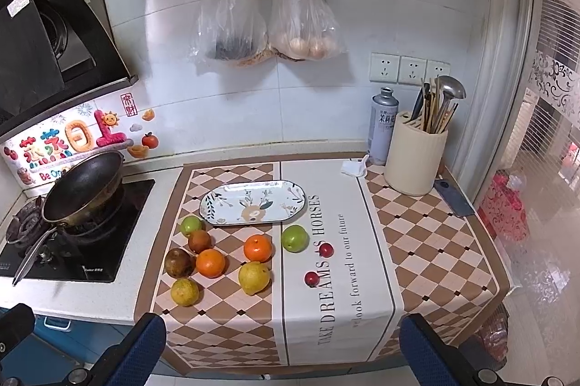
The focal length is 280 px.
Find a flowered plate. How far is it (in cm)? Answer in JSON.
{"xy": [239, 203], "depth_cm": 74.8}
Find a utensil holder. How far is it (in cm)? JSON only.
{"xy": [414, 156], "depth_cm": 64.7}
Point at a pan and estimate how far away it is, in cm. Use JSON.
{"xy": [92, 181], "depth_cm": 76.7}
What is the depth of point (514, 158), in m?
0.621
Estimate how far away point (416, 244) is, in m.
0.624
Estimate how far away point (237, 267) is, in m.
0.622
